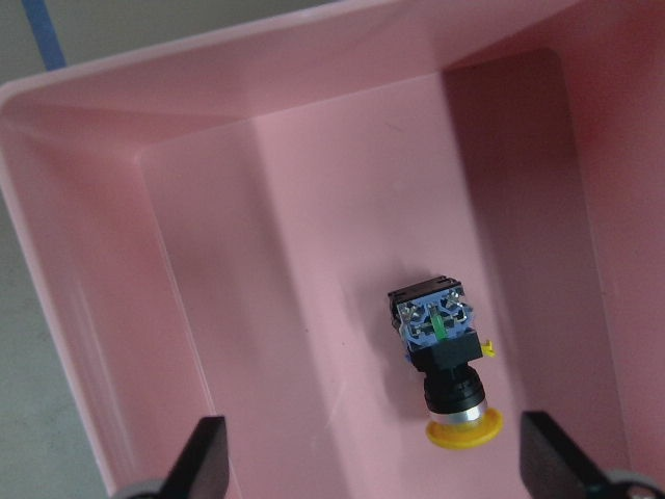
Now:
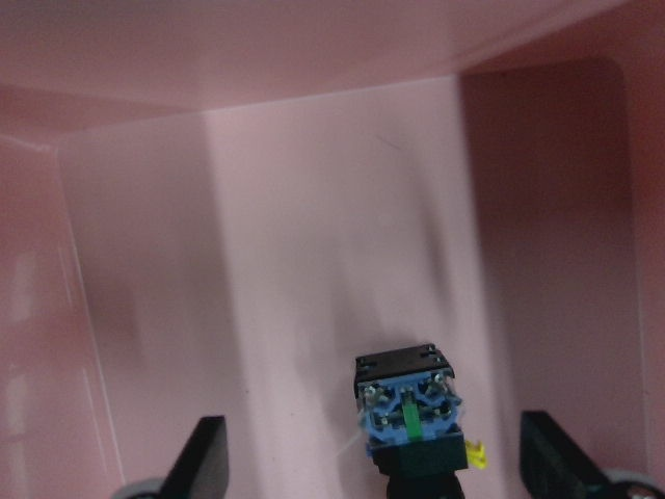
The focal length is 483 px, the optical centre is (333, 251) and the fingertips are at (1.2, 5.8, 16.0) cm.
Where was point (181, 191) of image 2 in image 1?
[241, 181]
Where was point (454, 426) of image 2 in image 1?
[469, 328]
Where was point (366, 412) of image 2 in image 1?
[405, 325]
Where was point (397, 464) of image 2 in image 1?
[431, 360]
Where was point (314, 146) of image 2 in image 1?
[339, 135]
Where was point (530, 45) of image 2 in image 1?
[492, 45]
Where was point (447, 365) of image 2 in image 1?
[459, 283]
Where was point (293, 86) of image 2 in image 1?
[322, 92]
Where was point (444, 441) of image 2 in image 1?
[463, 338]
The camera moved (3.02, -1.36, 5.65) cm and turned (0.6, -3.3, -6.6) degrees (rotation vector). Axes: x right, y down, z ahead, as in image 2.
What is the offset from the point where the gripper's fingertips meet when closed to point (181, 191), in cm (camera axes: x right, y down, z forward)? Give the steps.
In image 1: (241, 181)
Lens distortion: small
Without the rotation = (241, 181) rotated by (-0.6, 3.3, 6.6) degrees = (278, 178)
Parallax in x = 278 - 181 = 97 px
Pixels from centre = 278 - 333 = -55 px
Depth = (focal length · move right - pixels from centre · move ahead) / parallax = (483 · 3.02 - (-55) · 5.65) / 97 = (1458.66 - (-310.75)) / 97 = 1769.41 / 97 = 18.2 cm
Right of the camera = (x - centre x) · depth / focal length = (181 - 333) · 18.2 / 483 = -5.7 cm
Down from the camera = (y - centre y) · depth / focal length = (191 - 251) · 18.2 / 483 = -2.3 cm
Offset = (right, down, depth) - fingertips = (-5.7, -2.3, 18.2) - (1.2, 5.8, 16.0) = (-6.9, -8.1, 2.2) cm
If I closed now, would that point be between the fingertips? no
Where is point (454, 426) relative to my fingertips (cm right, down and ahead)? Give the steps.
In image 1: (469, 328)
Lens distortion: small
Without the rotation = (469, 328) rotated by (-0.6, 3.3, 6.6) degrees = (489, 352)
Parallax in y = 352 - 426 = -74 px
Pixels from centre = 352 - 251 = 101 px
Depth = (focal length · move down - pixels from centre · move ahead) / parallax = (483 · (-1.36) - 101 · 5.65) / (-74) = (-656.88 - 570.65) / (-74) = -1227.53 / (-74) = 16.6 cm
Right of the camera = (x - centre x) · depth / focal length = (454 - 333) · 16.6 / 483 = 4.2 cm
Down from the camera = (y - centre y) · depth / focal length = (426 - 251) · 16.6 / 483 = 6.0 cm
Offset = (right, down, depth) - fingertips = (4.2, 6.0, 16.6) - (1.2, 5.8, 16.0) = (3.0, 0.2, 0.6) cm
If I closed now, would that point be between the fingertips? maybe
